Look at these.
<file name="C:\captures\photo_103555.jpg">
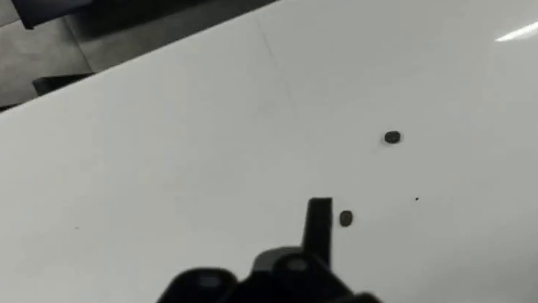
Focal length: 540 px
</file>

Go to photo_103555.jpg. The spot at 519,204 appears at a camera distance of thirty-six centimetres.
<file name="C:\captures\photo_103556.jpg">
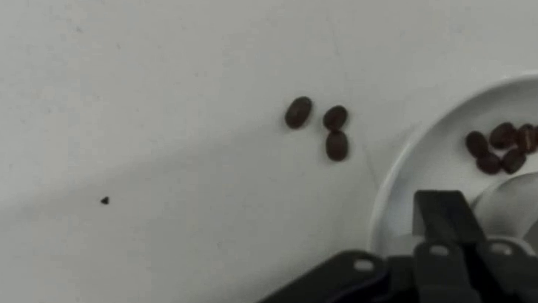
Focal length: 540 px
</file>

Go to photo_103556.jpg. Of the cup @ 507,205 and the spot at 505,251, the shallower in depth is the spot at 505,251.
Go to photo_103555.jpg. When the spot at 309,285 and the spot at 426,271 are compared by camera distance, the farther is the spot at 426,271.
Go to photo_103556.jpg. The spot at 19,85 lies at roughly eighteen centimetres from the camera.
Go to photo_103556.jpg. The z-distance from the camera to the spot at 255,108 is nineteen centimetres.
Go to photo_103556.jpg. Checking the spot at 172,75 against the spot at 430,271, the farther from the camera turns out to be the spot at 172,75.
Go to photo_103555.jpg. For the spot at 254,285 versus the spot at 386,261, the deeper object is the spot at 386,261.
